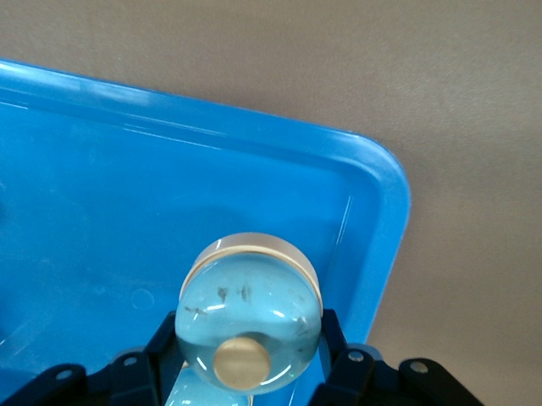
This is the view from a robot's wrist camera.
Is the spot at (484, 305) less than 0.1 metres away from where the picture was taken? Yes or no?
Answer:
no
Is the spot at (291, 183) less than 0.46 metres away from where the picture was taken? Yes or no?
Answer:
yes
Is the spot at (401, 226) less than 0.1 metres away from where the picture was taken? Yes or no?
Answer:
no
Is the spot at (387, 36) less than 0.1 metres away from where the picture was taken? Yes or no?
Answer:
no
